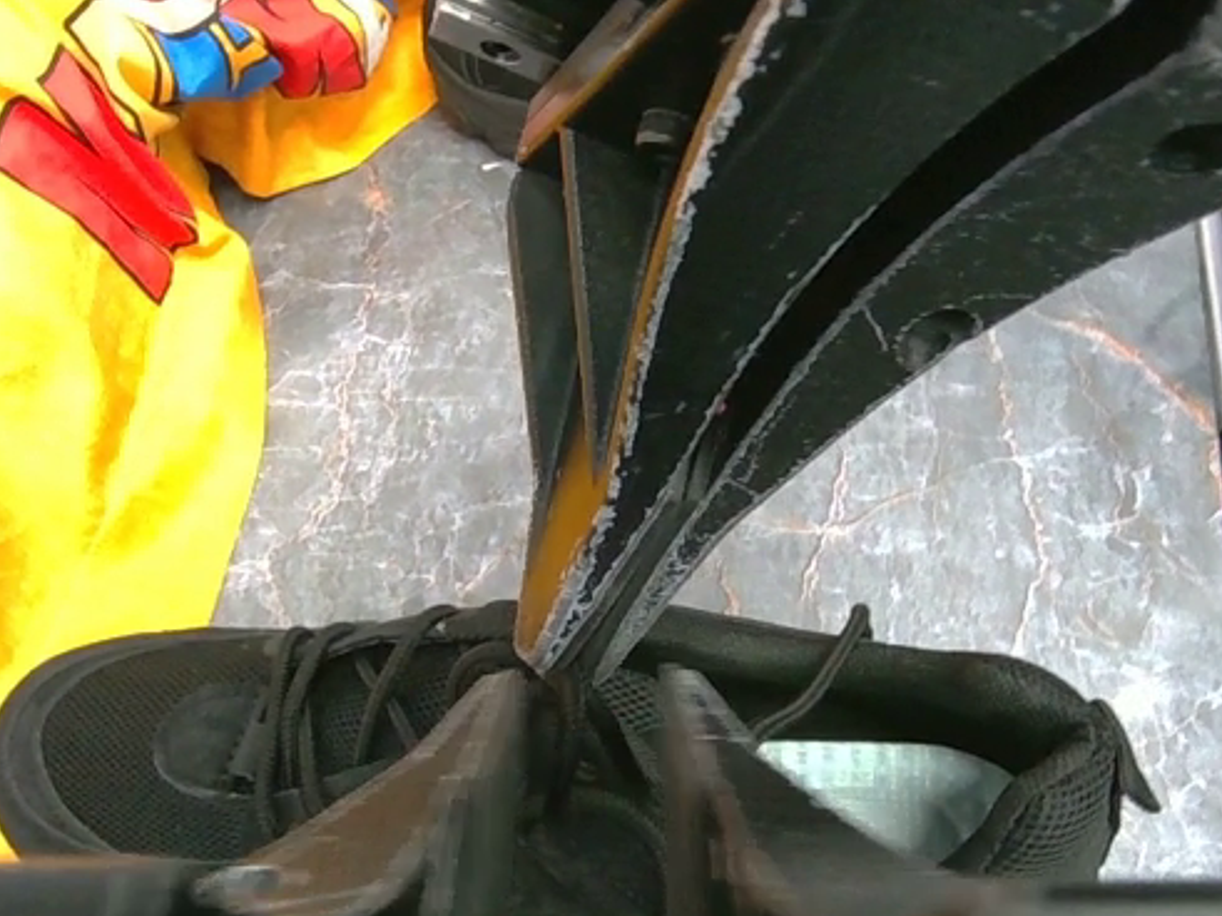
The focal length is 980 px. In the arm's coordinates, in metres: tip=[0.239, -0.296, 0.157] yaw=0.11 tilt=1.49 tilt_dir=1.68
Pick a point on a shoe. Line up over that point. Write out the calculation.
Shoe: at (197, 743)
Going straight down, the gripper lands at: (607, 804)
Offset right in the image ≈ -0.097 m
Offset up in the image ≈ 0.027 m
Image right, in the arm's axes = (cos(yaw), sin(yaw)) = (cos(0.11), sin(0.11)) = (0.994, 0.110)
Image up, in the arm's axes = (-sin(yaw), cos(yaw)) = (-0.110, 0.994)
Move = offset right * image right + offset up * image up = -0.097 * (0.994, 0.110) + 0.027 * (-0.110, 0.994) = (-0.099, 0.016) m
New position = tip + move = (0.239, -0.296) + (-0.099, 0.016) = (0.140, -0.280) m
Distance to move = sqrt((-0.099)^2 + 0.016^2) = 0.100 m
Lined up before moving (within 0.02 m)? 0.100 >= 0.02, so no
